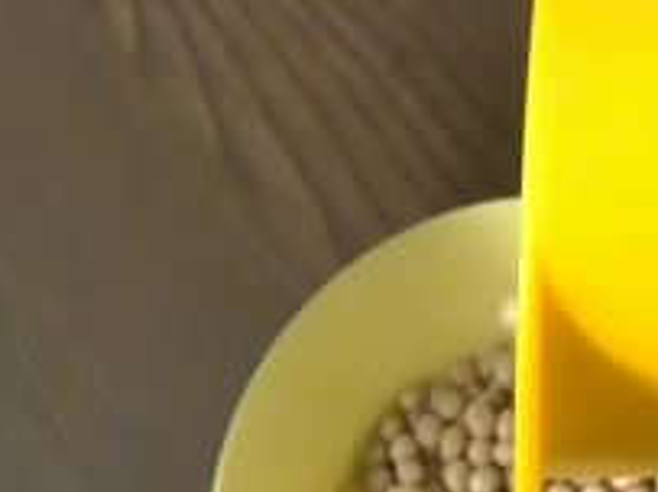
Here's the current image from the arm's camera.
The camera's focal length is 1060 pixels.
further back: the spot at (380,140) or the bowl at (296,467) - the spot at (380,140)
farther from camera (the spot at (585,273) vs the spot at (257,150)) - the spot at (257,150)
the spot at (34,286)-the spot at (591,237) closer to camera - the spot at (591,237)
